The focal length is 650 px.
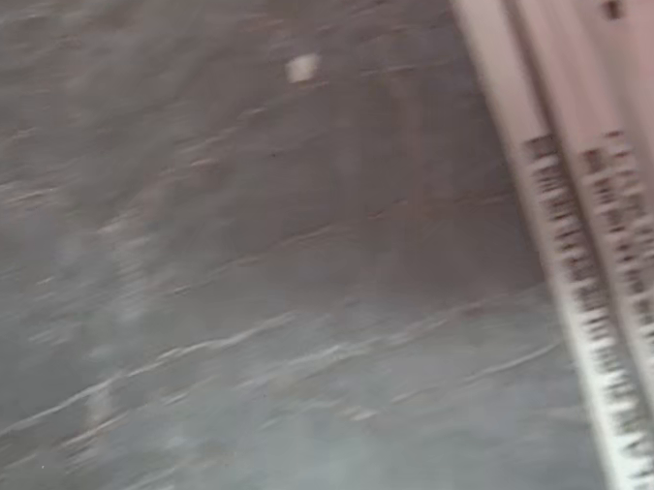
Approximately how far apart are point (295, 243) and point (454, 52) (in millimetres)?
66

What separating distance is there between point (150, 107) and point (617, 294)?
0.14m

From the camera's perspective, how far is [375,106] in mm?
183

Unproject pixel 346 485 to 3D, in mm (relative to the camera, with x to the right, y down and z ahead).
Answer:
(5, 62, 182)

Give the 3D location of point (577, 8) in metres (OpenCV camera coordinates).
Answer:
(0.068, -0.060, 0.176)

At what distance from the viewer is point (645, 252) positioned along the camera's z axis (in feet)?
0.57

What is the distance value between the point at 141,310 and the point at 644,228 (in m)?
0.14

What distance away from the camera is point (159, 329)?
190 millimetres

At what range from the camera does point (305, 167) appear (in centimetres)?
18.6

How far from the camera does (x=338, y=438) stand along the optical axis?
0.18 meters

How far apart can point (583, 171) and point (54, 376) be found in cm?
16.1

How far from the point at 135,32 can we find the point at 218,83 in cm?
3.0

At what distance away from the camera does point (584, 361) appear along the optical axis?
0.572 feet

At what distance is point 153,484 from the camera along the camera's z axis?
0.621 feet

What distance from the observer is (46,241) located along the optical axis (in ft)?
0.64

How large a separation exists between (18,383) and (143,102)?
8.7 centimetres

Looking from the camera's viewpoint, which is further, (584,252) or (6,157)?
(6,157)

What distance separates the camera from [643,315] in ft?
0.57

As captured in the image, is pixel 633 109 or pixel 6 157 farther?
pixel 6 157

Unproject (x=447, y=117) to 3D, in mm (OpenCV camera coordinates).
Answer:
(33, -33, 181)
